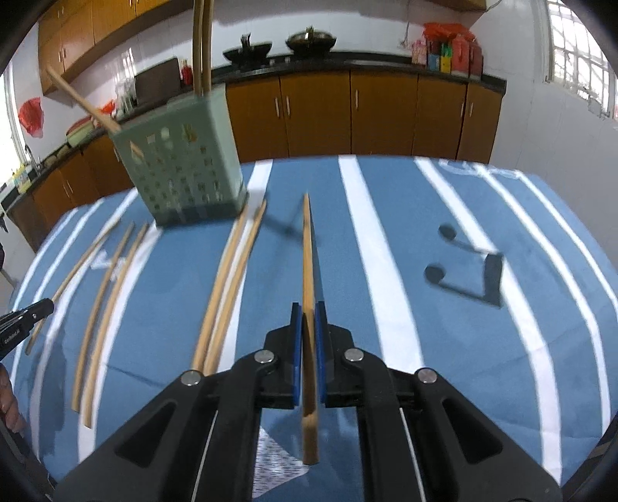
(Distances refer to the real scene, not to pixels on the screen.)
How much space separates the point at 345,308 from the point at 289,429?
9.9cm

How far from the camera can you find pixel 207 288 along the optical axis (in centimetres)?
20.1

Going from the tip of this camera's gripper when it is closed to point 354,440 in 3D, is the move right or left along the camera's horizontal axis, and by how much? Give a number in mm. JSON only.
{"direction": "right", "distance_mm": 27}

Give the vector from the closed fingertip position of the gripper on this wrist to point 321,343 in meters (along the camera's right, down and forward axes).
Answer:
(0.004, -0.001, -0.043)

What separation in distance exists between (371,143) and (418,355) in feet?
4.733

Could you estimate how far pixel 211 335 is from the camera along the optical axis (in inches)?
6.57

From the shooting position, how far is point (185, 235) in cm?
25.7

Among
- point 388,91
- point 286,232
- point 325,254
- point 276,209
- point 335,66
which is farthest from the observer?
point 388,91

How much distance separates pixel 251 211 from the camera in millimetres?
277

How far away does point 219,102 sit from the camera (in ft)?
0.622

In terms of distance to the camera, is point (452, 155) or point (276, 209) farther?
point (452, 155)

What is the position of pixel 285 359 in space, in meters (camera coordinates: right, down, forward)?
(-0.008, 0.039, 0.079)

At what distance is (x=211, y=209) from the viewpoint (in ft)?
0.854

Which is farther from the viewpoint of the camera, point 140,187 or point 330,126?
point 330,126

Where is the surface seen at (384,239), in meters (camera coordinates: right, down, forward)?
(0.077, -0.012, 0.229)

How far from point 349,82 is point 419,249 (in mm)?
1257

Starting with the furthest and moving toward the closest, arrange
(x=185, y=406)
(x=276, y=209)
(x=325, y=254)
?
(x=276, y=209) → (x=325, y=254) → (x=185, y=406)

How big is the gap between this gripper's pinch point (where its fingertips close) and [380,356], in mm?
64

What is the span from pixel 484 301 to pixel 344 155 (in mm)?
1386

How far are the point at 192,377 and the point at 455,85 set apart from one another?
68.62 inches

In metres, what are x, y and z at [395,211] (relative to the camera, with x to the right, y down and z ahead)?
(0.101, -0.046, 0.260)

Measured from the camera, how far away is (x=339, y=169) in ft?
1.103

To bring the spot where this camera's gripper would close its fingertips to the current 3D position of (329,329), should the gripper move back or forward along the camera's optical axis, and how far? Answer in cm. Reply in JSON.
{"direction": "back", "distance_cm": 3.3}

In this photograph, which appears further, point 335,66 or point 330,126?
point 330,126

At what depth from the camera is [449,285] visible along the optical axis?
0.183 meters

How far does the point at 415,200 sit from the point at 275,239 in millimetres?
182

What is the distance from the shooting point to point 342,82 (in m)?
1.054
